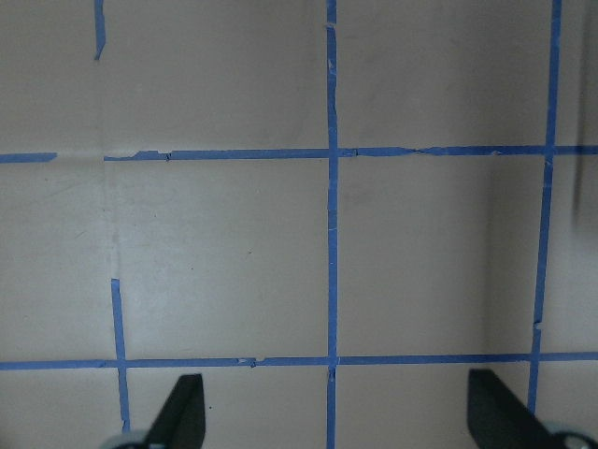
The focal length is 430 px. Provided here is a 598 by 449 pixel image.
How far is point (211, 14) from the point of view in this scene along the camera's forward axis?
0.45 m

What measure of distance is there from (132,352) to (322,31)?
41.6 cm

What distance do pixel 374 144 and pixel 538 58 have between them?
19.6 cm

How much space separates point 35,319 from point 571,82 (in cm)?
65.1

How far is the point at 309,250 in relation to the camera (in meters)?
0.48

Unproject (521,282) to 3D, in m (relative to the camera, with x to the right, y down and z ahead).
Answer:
(0.248, 0.069, 0.492)

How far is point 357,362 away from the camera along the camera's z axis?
50.4 cm

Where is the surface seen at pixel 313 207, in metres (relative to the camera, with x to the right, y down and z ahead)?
(0.010, -0.016, 0.478)

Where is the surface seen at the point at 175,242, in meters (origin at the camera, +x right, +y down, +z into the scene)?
(-0.144, 0.024, 0.483)

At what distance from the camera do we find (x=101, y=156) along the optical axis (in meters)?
0.47

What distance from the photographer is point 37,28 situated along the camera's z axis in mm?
450

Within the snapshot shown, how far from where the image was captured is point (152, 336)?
0.50 metres

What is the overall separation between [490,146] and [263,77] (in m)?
0.26

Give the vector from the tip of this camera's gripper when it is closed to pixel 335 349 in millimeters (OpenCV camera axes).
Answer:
(26, 88, 341)

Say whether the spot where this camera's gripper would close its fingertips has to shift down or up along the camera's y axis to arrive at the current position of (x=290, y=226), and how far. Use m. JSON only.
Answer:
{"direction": "up", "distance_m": 0.054}

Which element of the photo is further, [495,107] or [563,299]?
[563,299]

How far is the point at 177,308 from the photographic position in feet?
1.62

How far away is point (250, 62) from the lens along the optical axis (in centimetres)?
45.7

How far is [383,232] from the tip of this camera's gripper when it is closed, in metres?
0.34

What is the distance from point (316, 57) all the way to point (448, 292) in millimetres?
298

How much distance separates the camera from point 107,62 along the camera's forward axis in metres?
0.46

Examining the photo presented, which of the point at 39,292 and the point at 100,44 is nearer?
the point at 100,44

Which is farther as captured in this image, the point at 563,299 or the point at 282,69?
the point at 563,299

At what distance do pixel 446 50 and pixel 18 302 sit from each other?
1.806ft

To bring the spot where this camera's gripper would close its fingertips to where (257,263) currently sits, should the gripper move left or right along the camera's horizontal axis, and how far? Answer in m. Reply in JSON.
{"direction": "left", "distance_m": 0.064}
